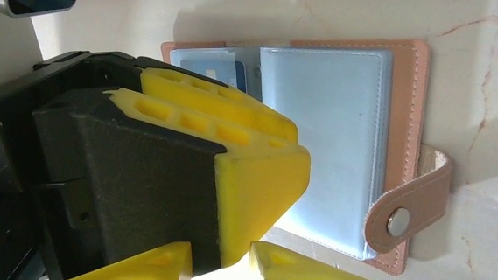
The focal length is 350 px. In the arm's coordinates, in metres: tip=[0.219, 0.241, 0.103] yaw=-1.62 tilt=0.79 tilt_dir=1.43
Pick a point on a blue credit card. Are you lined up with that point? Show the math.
Blue credit card: at (222, 70)
Where the gripper would land if it went straight down: (221, 258)
Offset right in the picture: about -0.081 m
Offset up in the picture: about 0.026 m
Picture right, in the arm's axes = (cos(yaw), sin(yaw)) = (cos(-1.62), sin(-1.62)) = (-0.049, -0.999)
Picture up, in the arm's axes = (-sin(yaw), cos(yaw)) = (0.999, -0.049)
Move = offset right * picture right + offset up * picture up = -0.081 * (-0.049, -0.999) + 0.026 * (0.999, -0.049) = (0.030, 0.080) m
Target = tip + move = (0.219, 0.241) + (0.030, 0.080) = (0.249, 0.321) m
Distance to move = sqrt(0.030^2 + 0.080^2) = 0.085 m
Lined up (within 0.02 m)? 0.085 >= 0.02, so no
